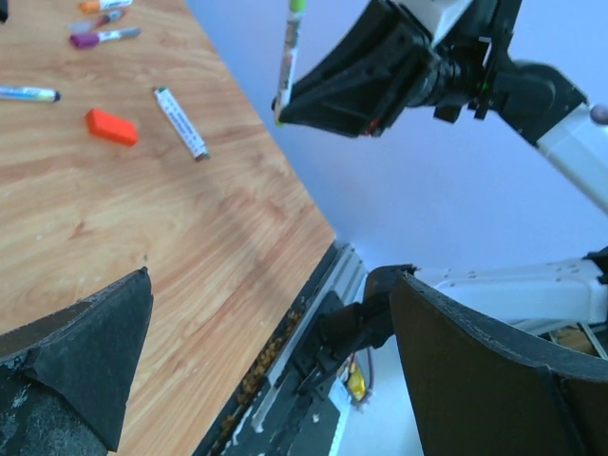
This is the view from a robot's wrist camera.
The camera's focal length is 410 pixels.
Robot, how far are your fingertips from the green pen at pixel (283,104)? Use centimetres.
About 22.7 cm straight-line.
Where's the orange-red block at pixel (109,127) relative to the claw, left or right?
The orange-red block at pixel (109,127)? left.
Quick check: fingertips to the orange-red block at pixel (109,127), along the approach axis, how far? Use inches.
10.4 in more.
